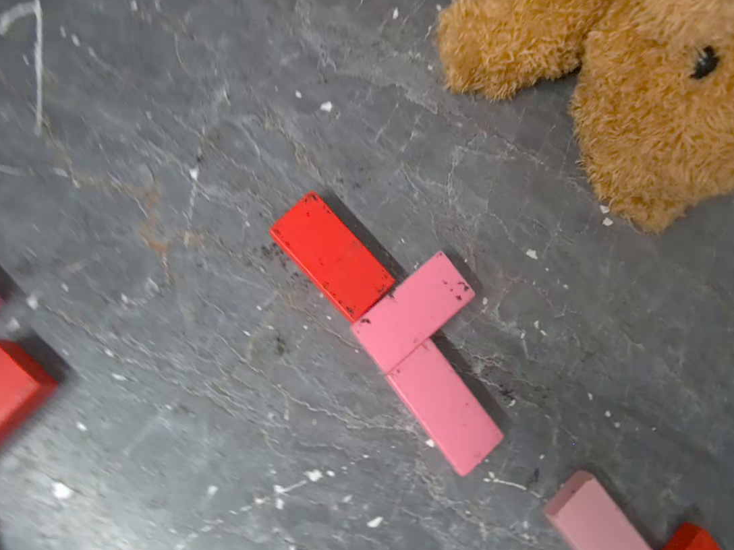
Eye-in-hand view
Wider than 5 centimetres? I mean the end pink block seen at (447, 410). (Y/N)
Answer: N
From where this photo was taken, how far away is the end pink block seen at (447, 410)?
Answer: 22.6 centimetres
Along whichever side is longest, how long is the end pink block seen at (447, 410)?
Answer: 6.0 centimetres
